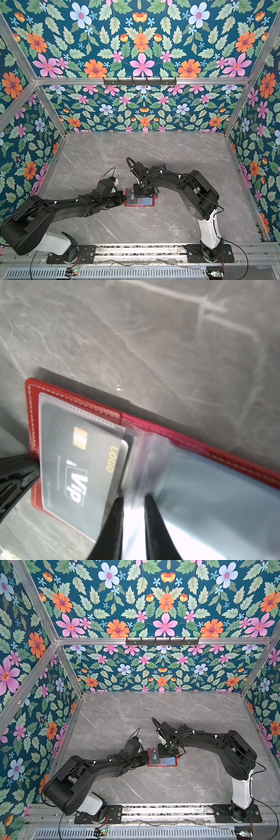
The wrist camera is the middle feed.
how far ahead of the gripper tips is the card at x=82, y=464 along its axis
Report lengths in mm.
13 millimeters
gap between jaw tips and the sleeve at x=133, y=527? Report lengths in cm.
1.8 centimeters
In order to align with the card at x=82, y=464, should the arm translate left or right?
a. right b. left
b
